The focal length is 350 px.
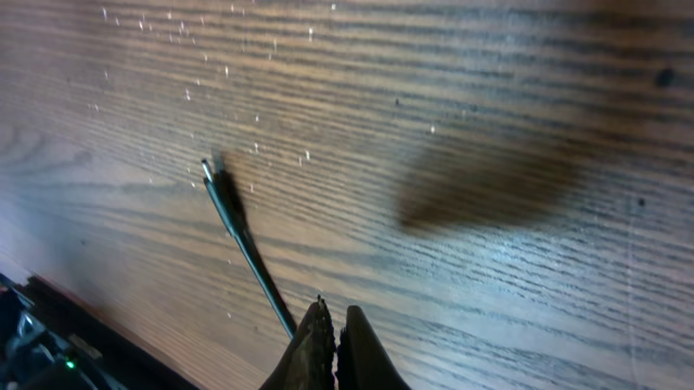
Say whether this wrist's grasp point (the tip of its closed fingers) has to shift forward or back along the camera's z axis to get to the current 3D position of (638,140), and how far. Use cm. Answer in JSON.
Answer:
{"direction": "back", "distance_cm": 2.2}

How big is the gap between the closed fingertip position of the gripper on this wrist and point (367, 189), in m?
0.042

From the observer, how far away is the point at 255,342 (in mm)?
202

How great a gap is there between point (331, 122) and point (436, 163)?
0.034 metres

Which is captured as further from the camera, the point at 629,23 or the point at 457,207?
the point at 457,207

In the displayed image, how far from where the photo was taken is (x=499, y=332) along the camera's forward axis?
113mm

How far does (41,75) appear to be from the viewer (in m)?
0.182

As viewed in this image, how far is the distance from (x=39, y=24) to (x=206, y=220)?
11.8cm

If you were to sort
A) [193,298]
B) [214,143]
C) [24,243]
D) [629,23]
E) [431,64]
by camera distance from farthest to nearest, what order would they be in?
[24,243] → [193,298] → [214,143] → [431,64] → [629,23]

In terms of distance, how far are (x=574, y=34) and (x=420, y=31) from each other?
0.106 feet

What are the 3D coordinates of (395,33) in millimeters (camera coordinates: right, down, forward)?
(13, -40, 87)

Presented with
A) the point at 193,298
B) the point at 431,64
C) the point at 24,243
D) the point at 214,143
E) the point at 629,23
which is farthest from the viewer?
the point at 24,243

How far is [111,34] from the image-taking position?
140mm

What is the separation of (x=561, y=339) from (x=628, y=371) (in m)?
0.017

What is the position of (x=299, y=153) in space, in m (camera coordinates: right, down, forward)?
(-0.015, -0.014, 0.120)

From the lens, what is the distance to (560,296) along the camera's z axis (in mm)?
98

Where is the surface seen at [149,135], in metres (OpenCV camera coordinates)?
(-0.089, -0.027, 0.160)

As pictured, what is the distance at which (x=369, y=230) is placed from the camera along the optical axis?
4.75 inches

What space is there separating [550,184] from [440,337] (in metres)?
0.070

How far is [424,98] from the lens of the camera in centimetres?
9.1

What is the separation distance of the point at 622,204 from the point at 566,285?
0.028 meters

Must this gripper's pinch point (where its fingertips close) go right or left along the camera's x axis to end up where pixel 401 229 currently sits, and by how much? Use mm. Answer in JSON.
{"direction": "right", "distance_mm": 19}

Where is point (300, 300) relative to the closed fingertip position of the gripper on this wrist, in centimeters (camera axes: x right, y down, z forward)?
(-1.9, 1.4, 6.6)

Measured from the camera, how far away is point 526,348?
0.111 meters

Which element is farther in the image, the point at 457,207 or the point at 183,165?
the point at 183,165

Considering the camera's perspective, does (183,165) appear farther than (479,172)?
Yes

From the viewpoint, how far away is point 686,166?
0.233 ft
